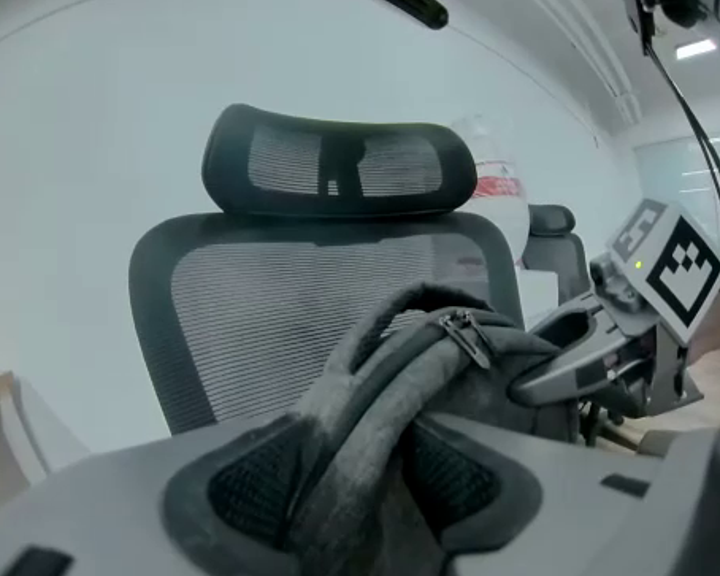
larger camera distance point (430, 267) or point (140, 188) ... Point (140, 188)
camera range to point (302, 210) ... 25.0 cm
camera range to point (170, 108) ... 41.1 cm
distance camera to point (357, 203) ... 27.6 cm
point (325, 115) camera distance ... 57.0 cm
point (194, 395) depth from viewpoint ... 17.8 cm
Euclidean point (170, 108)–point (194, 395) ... 66.7 cm
